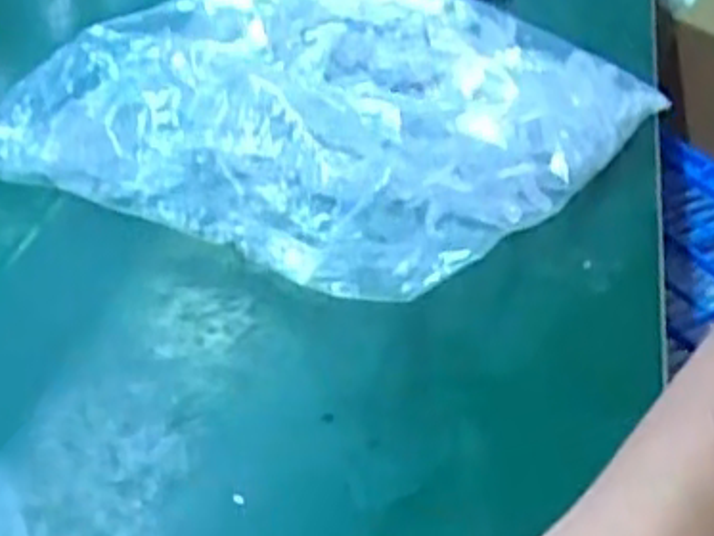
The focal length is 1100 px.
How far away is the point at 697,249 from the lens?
3.697 feet

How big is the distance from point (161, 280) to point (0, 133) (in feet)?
0.450

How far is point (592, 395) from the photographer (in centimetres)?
49.0

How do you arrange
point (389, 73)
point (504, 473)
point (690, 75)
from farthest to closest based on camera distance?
1. point (690, 75)
2. point (389, 73)
3. point (504, 473)

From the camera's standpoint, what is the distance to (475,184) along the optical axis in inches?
23.11

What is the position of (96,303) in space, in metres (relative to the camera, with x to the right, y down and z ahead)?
(-0.115, 0.016, 0.484)

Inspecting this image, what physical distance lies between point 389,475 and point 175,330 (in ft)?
0.386

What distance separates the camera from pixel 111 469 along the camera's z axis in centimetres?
40.4

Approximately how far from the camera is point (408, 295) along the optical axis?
499mm

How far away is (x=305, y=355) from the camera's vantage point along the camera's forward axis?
467 mm

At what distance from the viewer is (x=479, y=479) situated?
0.433m

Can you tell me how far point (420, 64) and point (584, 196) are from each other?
0.433ft

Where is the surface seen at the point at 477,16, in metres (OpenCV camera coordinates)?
(0.079, -0.165, 0.724)

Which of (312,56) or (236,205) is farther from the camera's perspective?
(312,56)

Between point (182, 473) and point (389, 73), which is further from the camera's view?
point (389, 73)

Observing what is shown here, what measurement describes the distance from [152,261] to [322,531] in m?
0.174

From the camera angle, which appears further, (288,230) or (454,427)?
(288,230)

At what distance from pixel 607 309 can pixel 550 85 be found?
18.0 cm

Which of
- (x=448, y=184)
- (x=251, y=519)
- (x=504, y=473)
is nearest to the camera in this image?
(x=251, y=519)

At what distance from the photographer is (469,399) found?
468 millimetres

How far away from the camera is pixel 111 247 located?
1.709 ft

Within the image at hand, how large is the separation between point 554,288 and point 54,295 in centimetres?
23.9

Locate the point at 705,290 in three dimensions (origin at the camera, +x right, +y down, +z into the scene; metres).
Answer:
(0.338, 0.021, 1.074)
